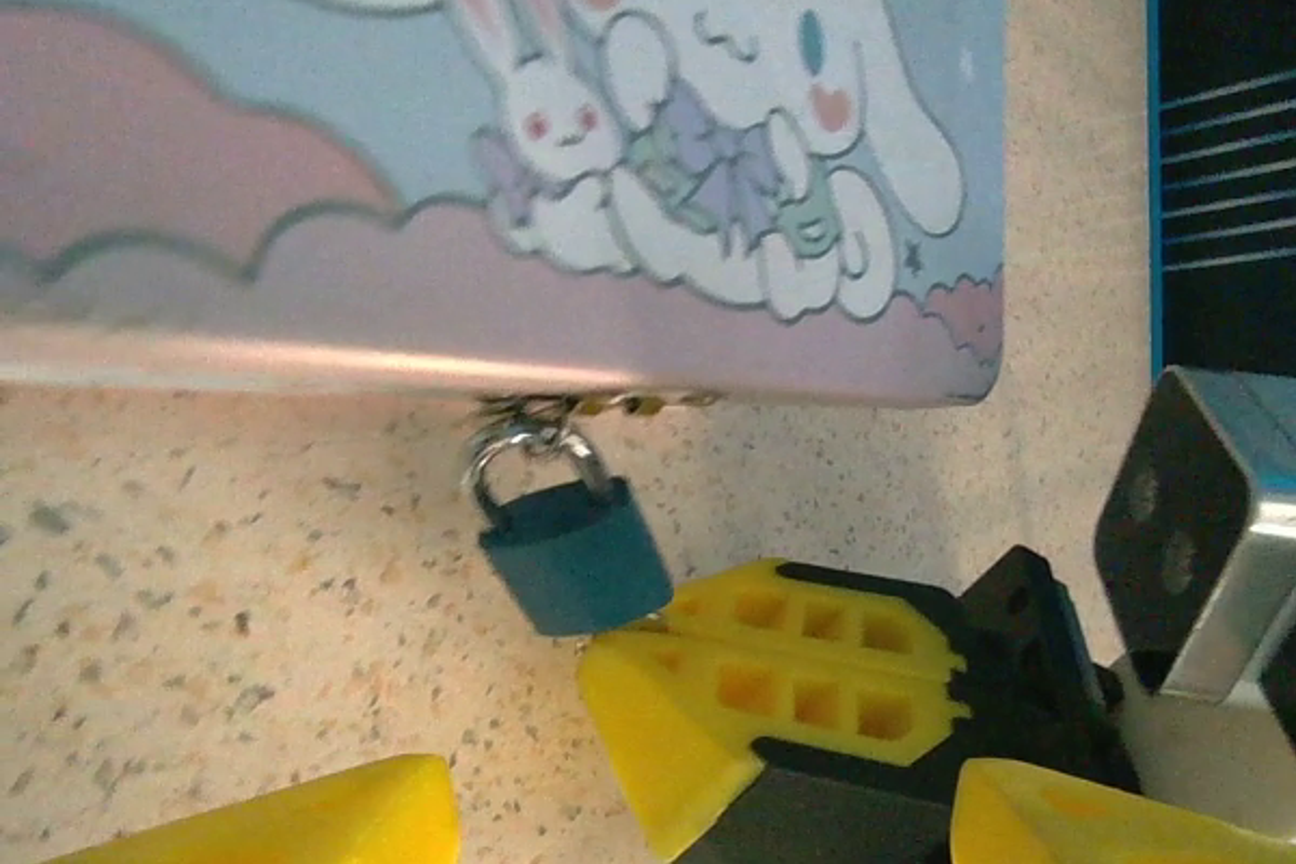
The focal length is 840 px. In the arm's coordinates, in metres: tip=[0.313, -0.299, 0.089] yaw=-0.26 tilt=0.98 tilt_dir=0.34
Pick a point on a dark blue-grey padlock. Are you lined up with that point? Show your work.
Dark blue-grey padlock: at (573, 551)
Where the gripper would land, going straight down: (355, 696)
Offset right in the image ≈ 0.014 m
Offset up in the image ≈ 0.025 m
Image right, in the arm's axes = (cos(yaw), sin(yaw)) = (cos(-0.26), sin(-0.26)) = (0.966, -0.257)
Image up, in the arm's axes = (-sin(yaw), cos(yaw)) = (0.257, 0.966)
Move = offset right × image right + offset up × image up = 0.014 × (0.966, -0.257) + 0.025 × (0.257, 0.966) = (0.020, 0.021) m
New position = tip + move = (0.313, -0.299) + (0.020, 0.021) = (0.333, -0.278) m
Distance to move = √(0.020² + 0.021²) = 0.029 m
Lined up (within 0.02 m)? 0.029 ≥ 0.02, so no
